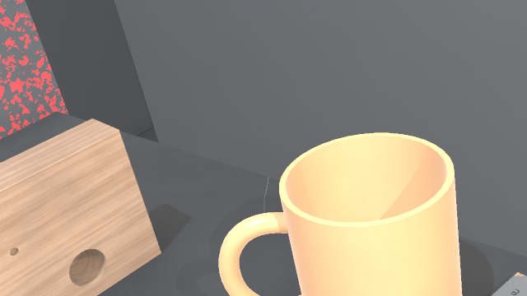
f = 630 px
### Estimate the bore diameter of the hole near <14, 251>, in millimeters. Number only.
5

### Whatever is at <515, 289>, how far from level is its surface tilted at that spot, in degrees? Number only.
0

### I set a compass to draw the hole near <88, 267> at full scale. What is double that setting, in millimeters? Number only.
24

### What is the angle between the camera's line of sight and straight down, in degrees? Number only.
62

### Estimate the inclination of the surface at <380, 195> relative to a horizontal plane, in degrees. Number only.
90

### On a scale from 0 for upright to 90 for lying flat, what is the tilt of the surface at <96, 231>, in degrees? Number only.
0

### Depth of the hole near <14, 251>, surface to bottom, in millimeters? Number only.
3

